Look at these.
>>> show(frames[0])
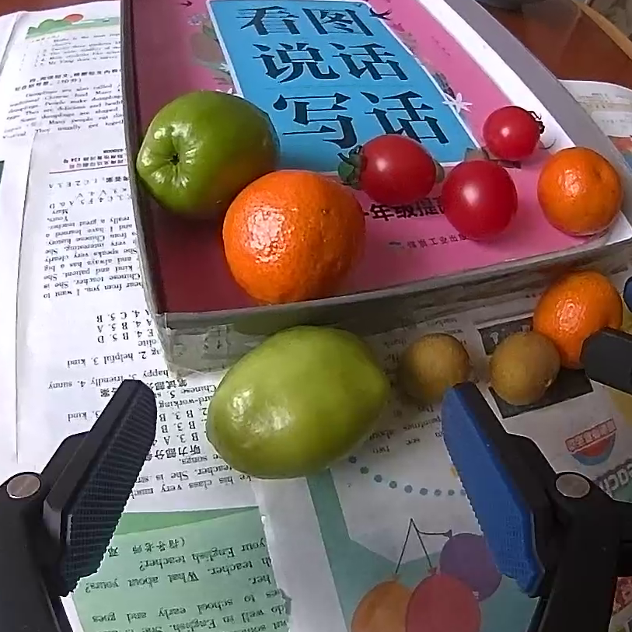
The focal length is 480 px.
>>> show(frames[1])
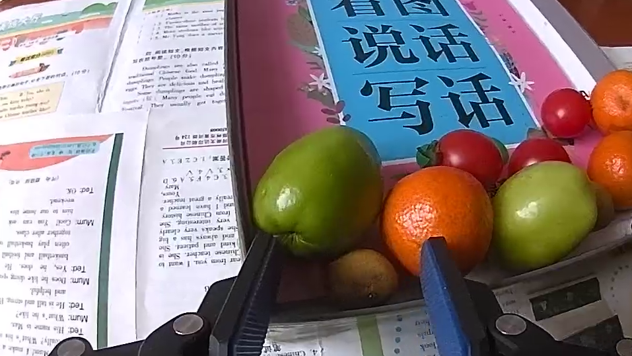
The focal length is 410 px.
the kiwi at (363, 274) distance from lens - 5.2 inches
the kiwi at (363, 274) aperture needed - 1.0 inches
